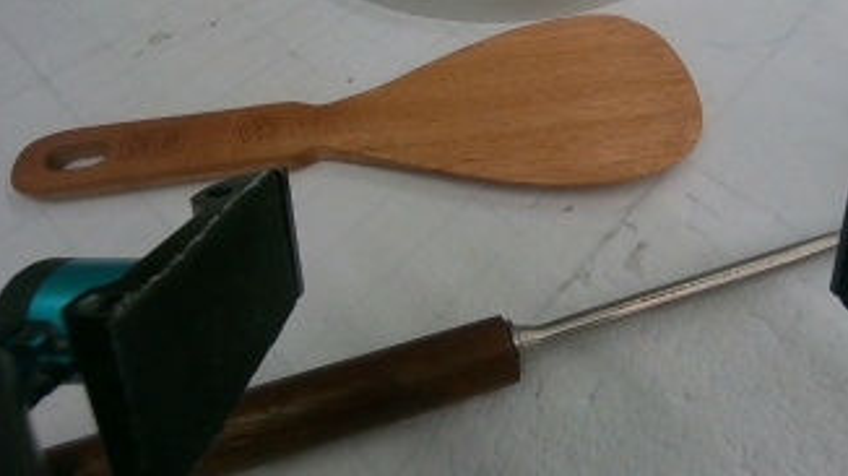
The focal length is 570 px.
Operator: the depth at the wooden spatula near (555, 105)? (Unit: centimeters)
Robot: 18.8 cm
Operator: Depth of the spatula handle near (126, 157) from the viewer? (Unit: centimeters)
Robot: 17.7 cm
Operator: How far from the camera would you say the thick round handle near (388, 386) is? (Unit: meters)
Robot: 0.130 m
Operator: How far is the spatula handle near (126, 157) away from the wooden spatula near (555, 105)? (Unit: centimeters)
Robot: 13.8 cm
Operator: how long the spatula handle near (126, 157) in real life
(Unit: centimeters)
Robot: 9.5 cm
